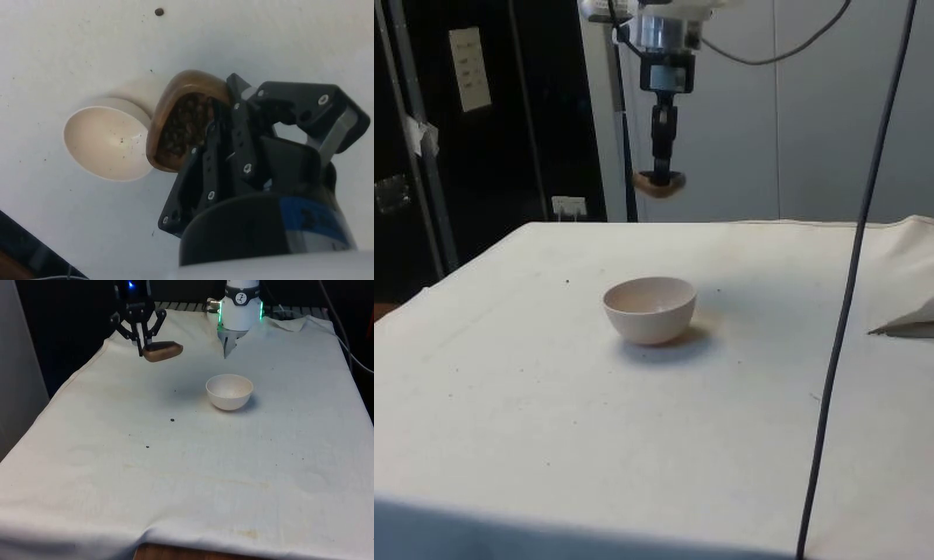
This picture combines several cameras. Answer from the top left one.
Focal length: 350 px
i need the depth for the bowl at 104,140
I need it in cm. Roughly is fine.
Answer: Roughly 49 cm.
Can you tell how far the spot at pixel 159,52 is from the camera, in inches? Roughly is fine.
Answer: Roughly 16 in.
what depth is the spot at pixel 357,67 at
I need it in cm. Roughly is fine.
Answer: Roughly 38 cm.
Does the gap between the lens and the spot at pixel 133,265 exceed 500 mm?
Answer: Yes.
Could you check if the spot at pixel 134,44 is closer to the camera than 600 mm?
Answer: Yes.
